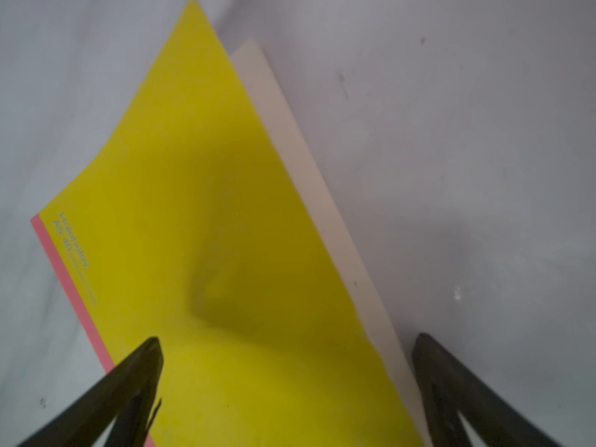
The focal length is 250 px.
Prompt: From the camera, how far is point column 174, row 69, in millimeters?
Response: Its depth is about 98mm.

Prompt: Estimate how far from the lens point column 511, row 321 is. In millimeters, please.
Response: Maybe 93mm.

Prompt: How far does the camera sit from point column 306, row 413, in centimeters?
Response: I'd say 11.2cm.

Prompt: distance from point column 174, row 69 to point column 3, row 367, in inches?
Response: They're about 8.3in apart.

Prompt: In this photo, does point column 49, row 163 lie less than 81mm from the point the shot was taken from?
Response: Nope.

